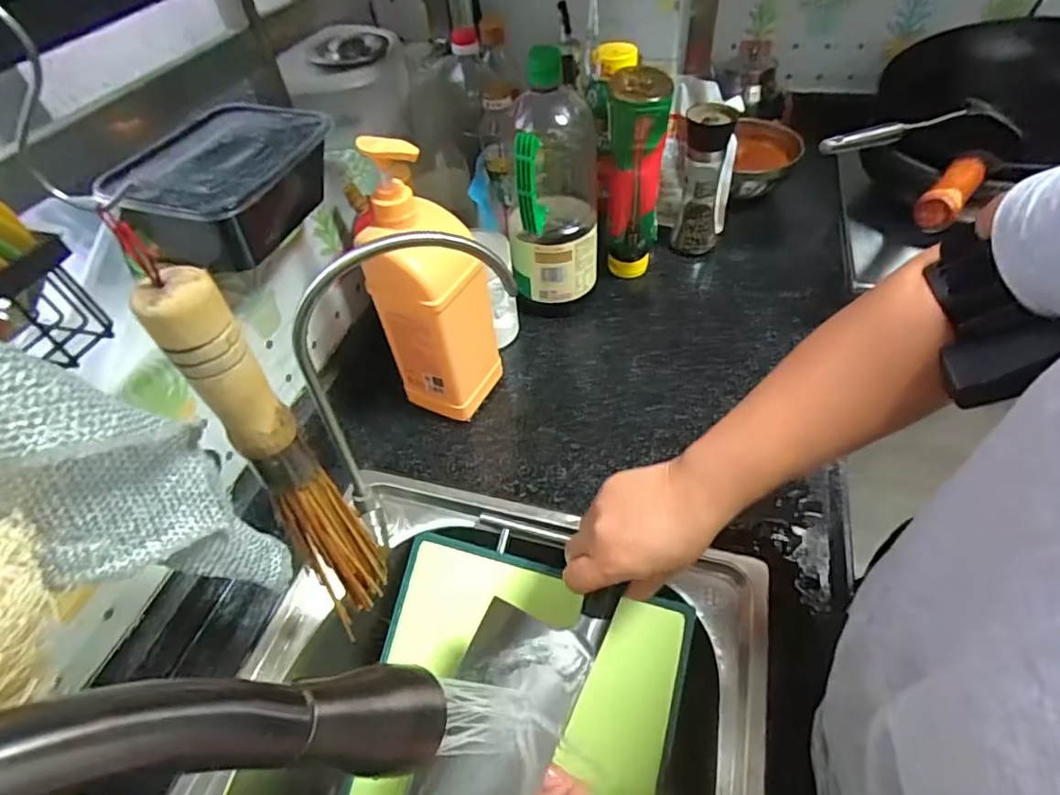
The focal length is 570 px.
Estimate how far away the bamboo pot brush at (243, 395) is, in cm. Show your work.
Opposite edges: (105, 213), (371, 608)
Real size across the view ≈ 24.4 cm
Apparent size = √((371 - 105)² + (608 - 213)²) = 476 px
Depth = focal length · real size / apparent size = 570 · 24.4 / 476 = 29.2 cm
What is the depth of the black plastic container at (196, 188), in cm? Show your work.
Opposite edges: (92, 187), (324, 187)
Real size across the view ≈ 18.9 cm
Apparent size = 324 - 92 = 232 px
Depth = focal length · real size / apparent size = 570 · 18.9 / 232 = 46.4 cm
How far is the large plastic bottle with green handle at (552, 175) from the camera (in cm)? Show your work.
Opposite edges: (553, 46), (552, 306)
Real size across the view ≈ 29.9 cm
Apparent size = √((553 - 552)² + (306 - 46)²) = 260 px
Depth = focal length · real size / apparent size = 570 · 29.9 / 260 = 65.5 cm
